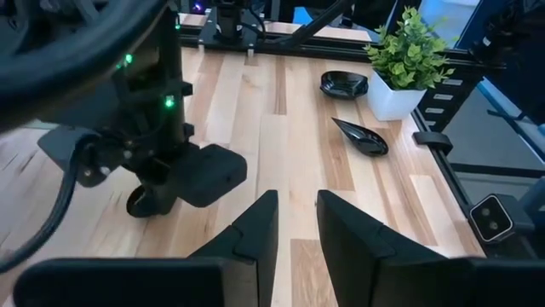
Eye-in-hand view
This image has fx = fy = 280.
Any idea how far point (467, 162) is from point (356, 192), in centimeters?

about 174.0 cm

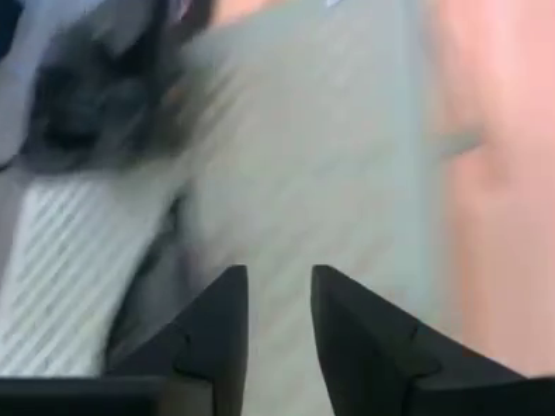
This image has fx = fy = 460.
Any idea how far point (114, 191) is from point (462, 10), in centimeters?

about 27.2 cm

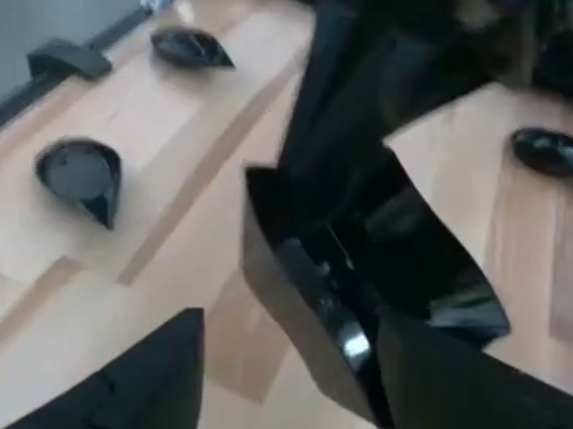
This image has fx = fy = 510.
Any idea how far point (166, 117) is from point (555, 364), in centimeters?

about 28.7 cm

